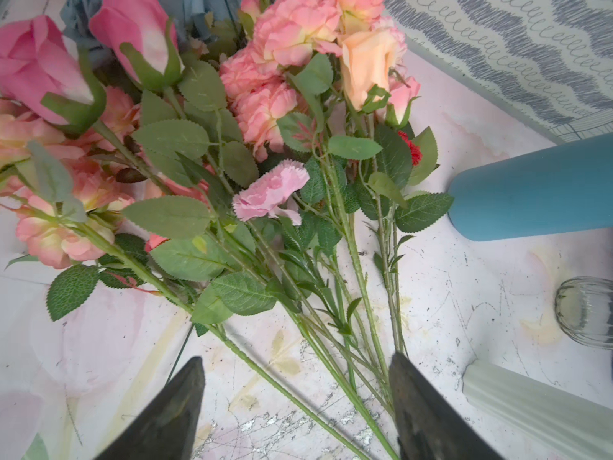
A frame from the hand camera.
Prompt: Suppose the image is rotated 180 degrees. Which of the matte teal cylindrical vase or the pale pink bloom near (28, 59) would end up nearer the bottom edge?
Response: the pale pink bloom

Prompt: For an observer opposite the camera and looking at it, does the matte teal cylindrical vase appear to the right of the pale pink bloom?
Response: no

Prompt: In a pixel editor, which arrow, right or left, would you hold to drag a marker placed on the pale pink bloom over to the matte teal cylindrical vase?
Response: right

